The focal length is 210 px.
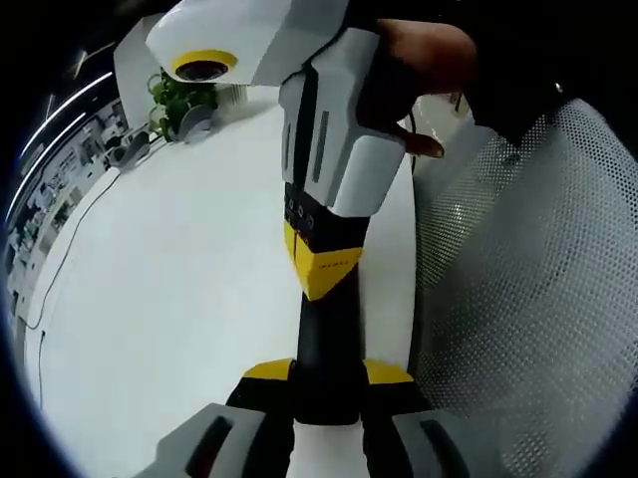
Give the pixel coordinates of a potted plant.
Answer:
(179, 95)

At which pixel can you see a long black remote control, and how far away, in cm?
(327, 334), 12.3 cm

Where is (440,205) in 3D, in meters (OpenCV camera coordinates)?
(0.110, -0.050, 0.185)

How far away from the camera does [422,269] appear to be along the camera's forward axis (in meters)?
0.17

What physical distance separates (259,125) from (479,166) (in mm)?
433

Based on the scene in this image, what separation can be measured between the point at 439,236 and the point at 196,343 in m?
0.23

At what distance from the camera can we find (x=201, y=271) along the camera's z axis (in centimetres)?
16.9

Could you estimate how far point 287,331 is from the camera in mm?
140

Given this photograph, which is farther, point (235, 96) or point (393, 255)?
point (235, 96)

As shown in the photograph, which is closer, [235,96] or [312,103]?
[312,103]

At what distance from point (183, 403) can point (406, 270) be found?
8.22 inches

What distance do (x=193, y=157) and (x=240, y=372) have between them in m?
0.39

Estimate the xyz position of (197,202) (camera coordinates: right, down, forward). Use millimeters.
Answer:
(-171, -69, 229)

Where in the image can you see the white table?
[179,289]

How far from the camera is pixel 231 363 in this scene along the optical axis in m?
0.12

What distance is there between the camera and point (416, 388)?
0.234ft

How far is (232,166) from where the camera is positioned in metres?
0.28

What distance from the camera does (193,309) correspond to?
0.482ft

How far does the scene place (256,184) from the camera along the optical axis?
0.24 metres

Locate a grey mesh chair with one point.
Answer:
(518, 300)

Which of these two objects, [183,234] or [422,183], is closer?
[183,234]
